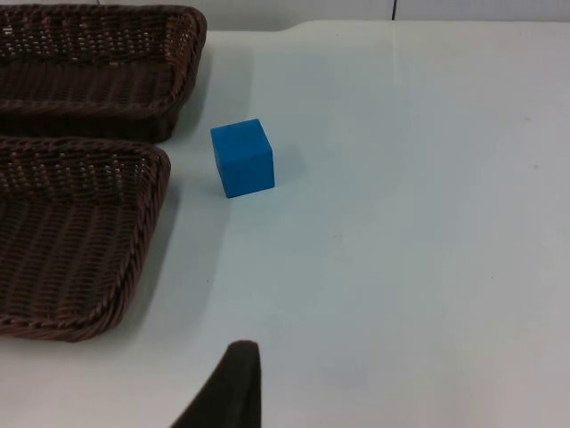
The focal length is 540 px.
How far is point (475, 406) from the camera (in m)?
0.387
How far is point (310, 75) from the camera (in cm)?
64.7
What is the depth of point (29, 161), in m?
0.497
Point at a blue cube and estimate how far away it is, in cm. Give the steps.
Position in the image: (241, 158)
Edges: (236, 123), (252, 193)
Apparent span = √((252 - 236)² + (193 - 123)²) = 72 px
Actual span ≈ 6.8 cm
Depth = focal length × actual span / apparent span = 540 × 6.8 / 72 = 51.0 cm
